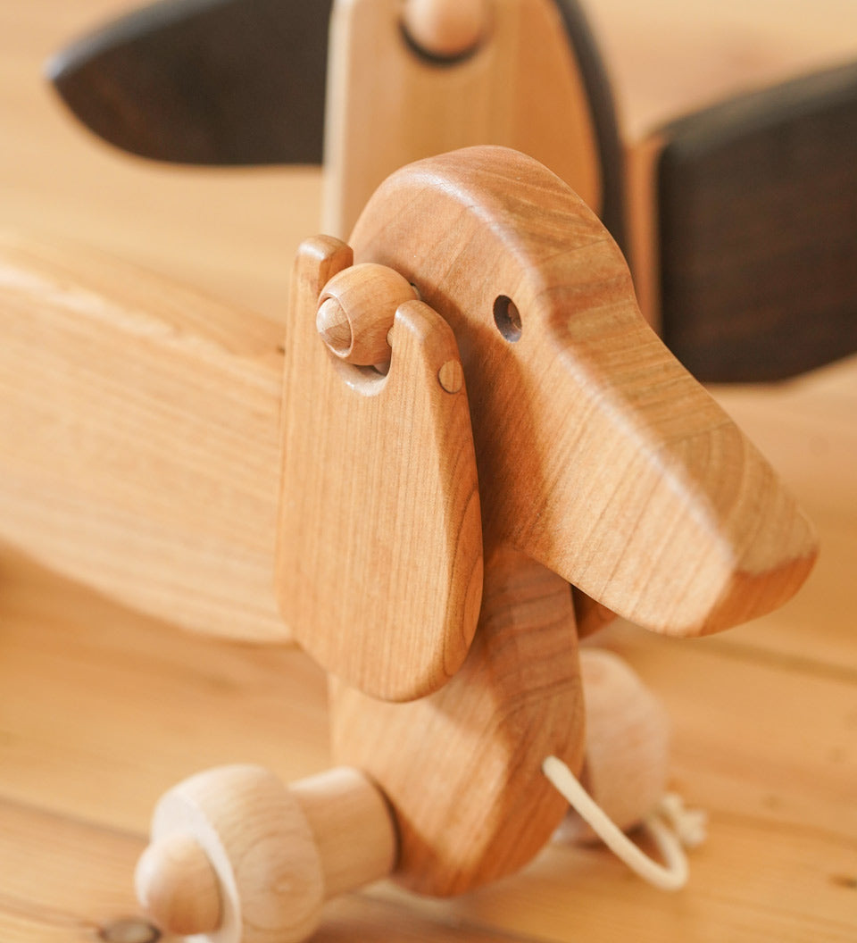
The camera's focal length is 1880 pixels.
Operator: Depth reading at the rounded wooden knob seen at (620,744)?
(A) 1565 mm (B) 718 mm (C) 329 mm
Robot: C
